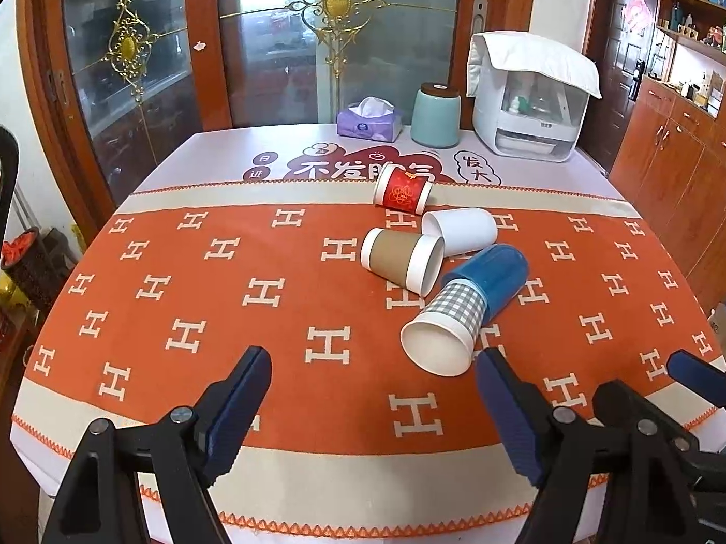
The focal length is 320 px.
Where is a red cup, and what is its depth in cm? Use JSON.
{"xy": [402, 189], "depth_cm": 46.5}
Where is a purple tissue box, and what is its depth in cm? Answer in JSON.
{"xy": [369, 123], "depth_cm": 67.4}
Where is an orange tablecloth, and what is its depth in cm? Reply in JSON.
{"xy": [187, 268], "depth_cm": 40.0}
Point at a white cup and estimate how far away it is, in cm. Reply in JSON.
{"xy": [461, 230], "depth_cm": 40.1}
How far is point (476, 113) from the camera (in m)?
0.702
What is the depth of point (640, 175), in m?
1.605
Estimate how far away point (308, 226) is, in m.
0.472
